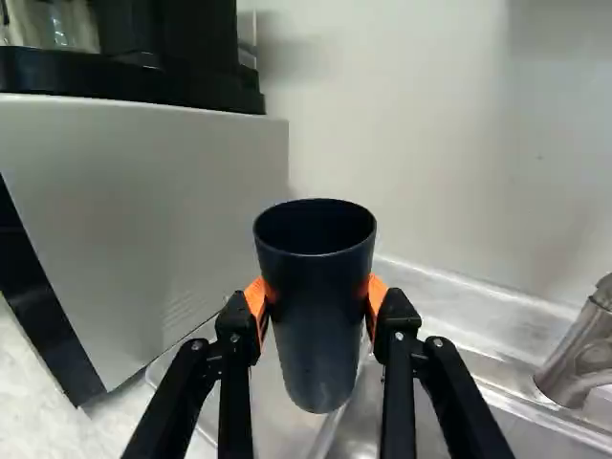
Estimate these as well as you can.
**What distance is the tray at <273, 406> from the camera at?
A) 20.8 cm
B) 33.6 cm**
B

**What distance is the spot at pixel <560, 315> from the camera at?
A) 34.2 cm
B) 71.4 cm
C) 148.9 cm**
A

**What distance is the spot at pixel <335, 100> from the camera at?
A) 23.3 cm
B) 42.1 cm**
B

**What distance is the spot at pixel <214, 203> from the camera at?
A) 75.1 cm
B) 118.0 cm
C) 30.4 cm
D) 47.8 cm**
C

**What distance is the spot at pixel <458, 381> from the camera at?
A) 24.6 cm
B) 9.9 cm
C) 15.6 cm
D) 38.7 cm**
B

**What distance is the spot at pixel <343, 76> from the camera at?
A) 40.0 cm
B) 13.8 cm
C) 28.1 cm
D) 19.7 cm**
A

